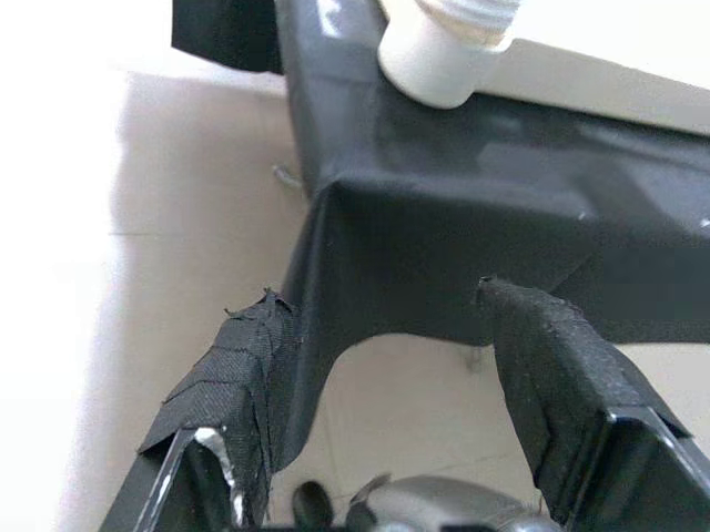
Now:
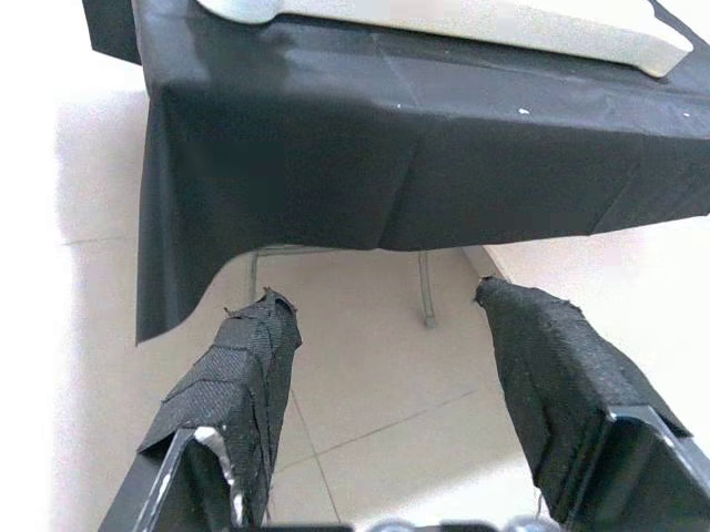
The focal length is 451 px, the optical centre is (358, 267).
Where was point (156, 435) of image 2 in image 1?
on the gripper
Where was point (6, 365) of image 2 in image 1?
[47, 355]
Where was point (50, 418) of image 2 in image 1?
[84, 419]
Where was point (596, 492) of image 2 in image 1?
on the gripper
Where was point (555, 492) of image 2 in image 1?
on the gripper
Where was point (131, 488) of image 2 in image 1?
on the gripper
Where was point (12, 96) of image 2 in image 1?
[88, 74]
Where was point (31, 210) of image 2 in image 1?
[91, 194]
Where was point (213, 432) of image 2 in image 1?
on the gripper
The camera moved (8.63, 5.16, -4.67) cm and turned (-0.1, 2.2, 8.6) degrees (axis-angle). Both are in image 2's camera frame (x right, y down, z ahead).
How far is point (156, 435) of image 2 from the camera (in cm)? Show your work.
Same point in image 1: it moves with the camera, so can't triangulate
Estimated depth ~ 6.2 cm
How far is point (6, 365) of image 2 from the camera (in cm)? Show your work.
Same point in image 1: (47, 355)
Lens distortion: small
Corrected for the turn = (47, 355) rotated by (0.1, -2.2, -8.6) degrees = (38, 405)
Shift in y = 405 - 365 = 40 px
Pixels from centre = 405 - 267 = 138 px
Depth = (focal length * move down - pixels from centre * move ahead) / shift = (451 * 5.16 - 138 * (-4.67)) / 40 = (2327.16 - (-644.46)) / 40 = 2971.62 / 40 = 74.3 cm
